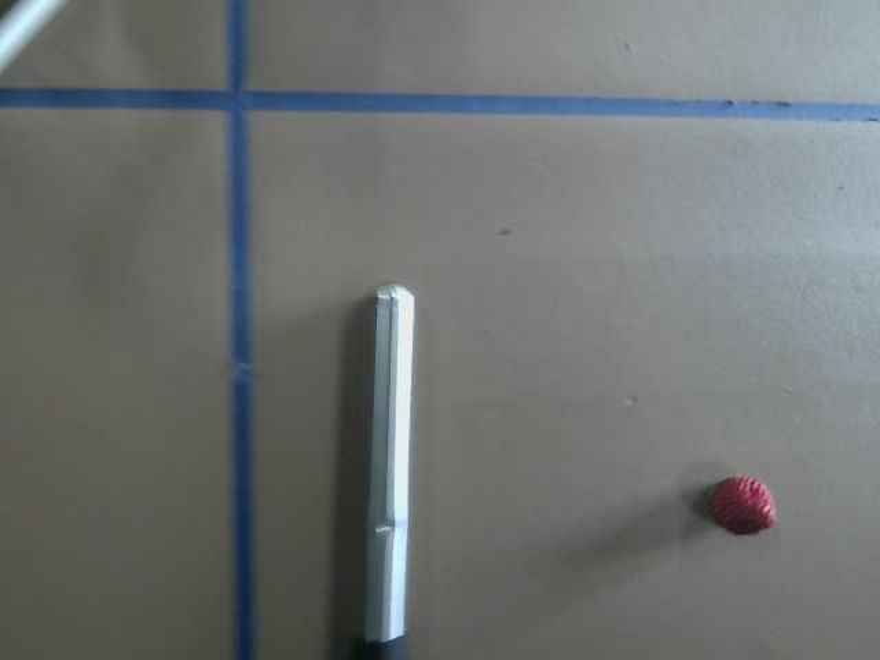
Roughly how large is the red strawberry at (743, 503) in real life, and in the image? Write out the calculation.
Physical size ≈ 3.1 cm
Edge pixels: (743, 477), (743, 534)
Size in pixels = 534 - 477 = 57 px
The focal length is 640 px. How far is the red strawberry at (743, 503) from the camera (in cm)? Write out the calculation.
Depth = focal length · physical size / size in pixels = 640 · 3.1 / 57 = 34.8 cm
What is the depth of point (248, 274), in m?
0.321
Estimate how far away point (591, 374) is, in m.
0.347
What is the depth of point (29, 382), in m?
0.307
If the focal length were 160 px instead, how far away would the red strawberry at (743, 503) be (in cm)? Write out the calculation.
Depth = focal length · physical size / size in pixels = 160 · 3.1 / 57 = 8.7 cm
